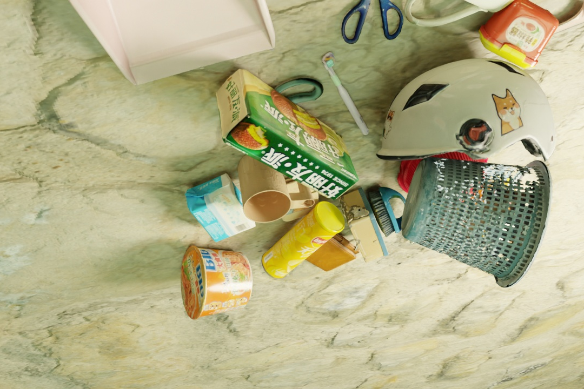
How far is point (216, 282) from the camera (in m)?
0.989
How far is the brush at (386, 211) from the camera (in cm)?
104.5
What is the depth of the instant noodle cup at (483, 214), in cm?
108.5
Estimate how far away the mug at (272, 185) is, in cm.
87.9
